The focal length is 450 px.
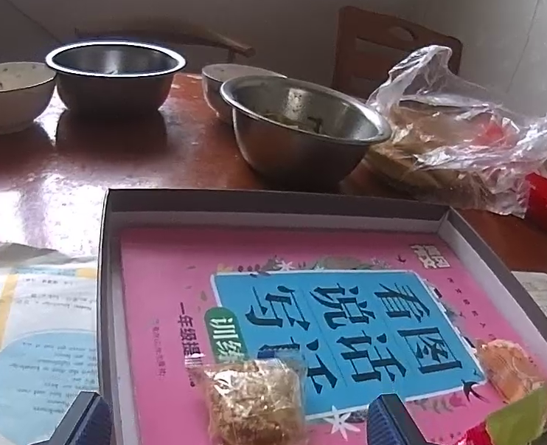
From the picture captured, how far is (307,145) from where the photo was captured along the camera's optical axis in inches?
15.51

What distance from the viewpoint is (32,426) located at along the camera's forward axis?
0.182 metres

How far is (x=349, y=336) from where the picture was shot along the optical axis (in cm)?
27.4

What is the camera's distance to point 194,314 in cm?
26.1

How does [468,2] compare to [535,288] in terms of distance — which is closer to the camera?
[535,288]

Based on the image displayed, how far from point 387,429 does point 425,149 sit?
412 mm

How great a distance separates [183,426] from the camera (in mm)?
195

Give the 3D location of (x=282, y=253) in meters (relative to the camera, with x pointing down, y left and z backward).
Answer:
(0.022, -0.007, -0.331)

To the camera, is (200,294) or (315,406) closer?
(315,406)

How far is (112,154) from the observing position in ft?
1.396

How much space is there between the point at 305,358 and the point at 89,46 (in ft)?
1.617

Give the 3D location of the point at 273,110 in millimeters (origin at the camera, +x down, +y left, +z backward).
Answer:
(-125, -1, -499)

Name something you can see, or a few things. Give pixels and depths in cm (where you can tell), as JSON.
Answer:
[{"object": "clear-wrapped golden snack", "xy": [253, 416]}, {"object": "ceramic bowl", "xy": [6, 94], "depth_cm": 38.0}, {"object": "shallow grey tray", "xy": [275, 202], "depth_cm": 34.7}, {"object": "orange-wrapped snack", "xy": [511, 372], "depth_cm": 25.4}]

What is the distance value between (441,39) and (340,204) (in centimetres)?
114.8

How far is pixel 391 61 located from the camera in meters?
1.248

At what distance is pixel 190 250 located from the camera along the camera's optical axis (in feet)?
1.007

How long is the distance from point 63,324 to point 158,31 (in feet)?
3.787

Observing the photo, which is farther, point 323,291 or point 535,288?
point 535,288
